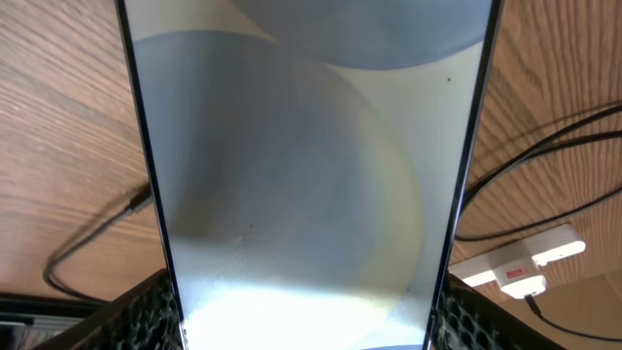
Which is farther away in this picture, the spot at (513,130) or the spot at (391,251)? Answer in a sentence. Given the spot at (513,130) and the spot at (391,251), the farther one from the lens is the spot at (513,130).
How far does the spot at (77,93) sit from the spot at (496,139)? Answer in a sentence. A string stretched from the spot at (496,139) to the spot at (77,93) would measure 10.3 in.
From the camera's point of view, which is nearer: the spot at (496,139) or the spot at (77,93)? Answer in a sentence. Looking at the spot at (496,139) and the spot at (77,93), what sits nearer the lens is the spot at (77,93).
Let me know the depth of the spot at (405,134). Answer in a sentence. The distance between the lens and the spot at (405,134) is 2.7 in.
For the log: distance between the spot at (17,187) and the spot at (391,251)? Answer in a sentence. In the real scene, the spot at (17,187) and the spot at (391,251) are separated by 9.4 in, point to point.
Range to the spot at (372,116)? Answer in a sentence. In camera coordinates, the spot at (372,116) has a depth of 2.7 in.
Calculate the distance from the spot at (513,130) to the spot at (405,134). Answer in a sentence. From the spot at (513,130) to the spot at (405,134) it is 7.8 in.
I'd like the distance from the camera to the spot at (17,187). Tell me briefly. The scene depth at the spot at (17,187) is 7.9 in.
